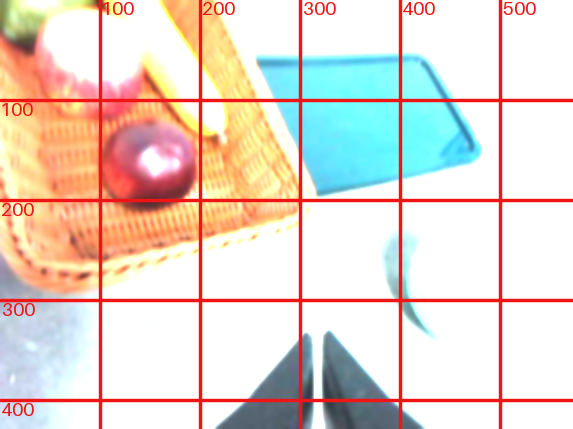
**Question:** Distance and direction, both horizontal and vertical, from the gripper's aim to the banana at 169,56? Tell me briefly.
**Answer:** It needs 12 cm to the left and 8 cm up.

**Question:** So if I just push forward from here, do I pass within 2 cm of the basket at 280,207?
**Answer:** nope

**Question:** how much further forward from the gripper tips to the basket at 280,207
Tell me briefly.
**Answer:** 22 cm along the approach axis.

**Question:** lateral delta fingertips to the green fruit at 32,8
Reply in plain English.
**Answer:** 20 cm to the left to line up with the green fruit at 32,8.

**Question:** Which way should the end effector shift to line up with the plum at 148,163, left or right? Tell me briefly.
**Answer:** I'm going with left.

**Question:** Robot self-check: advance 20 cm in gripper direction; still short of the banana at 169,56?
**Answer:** yep

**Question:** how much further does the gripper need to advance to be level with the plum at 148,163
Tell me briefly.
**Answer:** 19 cm in the pointing direction.

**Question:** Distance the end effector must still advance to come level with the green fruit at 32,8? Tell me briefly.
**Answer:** 25 cm.

